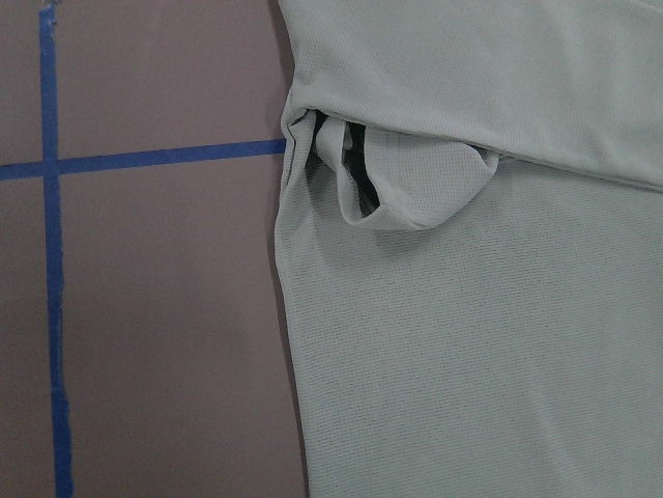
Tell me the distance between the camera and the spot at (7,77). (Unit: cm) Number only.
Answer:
31.2
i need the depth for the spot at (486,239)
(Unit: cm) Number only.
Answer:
32.2
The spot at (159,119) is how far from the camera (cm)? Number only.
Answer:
31.7
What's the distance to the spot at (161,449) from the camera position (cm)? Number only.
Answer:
28.0
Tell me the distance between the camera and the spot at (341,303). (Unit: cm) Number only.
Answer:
30.4
